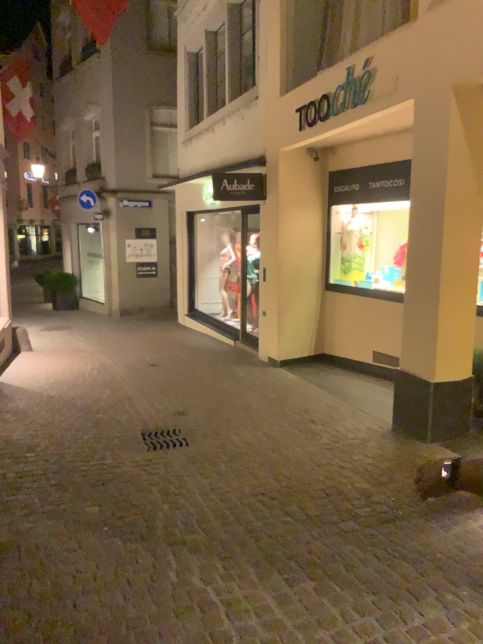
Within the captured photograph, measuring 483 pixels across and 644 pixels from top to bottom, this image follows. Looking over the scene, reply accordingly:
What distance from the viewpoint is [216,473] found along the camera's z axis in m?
3.85

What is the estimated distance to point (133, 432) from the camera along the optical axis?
473 cm

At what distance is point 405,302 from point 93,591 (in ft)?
10.5

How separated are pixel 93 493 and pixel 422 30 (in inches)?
162

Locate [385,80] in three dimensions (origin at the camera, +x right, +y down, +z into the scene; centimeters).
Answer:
(121, -196, 452)

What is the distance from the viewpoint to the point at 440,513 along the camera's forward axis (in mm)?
3156

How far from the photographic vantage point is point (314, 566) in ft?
8.84

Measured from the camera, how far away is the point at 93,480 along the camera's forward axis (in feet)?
12.2

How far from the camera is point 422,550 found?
9.11 feet

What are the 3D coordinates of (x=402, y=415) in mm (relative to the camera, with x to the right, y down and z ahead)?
(1357, 839, 4523)

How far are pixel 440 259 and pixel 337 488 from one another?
1.85 m

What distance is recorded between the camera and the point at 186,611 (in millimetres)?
2355

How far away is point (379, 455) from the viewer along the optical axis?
4070mm

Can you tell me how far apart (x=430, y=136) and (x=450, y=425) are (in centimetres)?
226

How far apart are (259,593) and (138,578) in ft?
1.91

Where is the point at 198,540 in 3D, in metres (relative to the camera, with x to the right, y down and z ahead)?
(-0.23, 1.23, 2.93)

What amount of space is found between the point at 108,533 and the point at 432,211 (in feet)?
10.4

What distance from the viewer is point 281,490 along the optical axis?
3533 mm
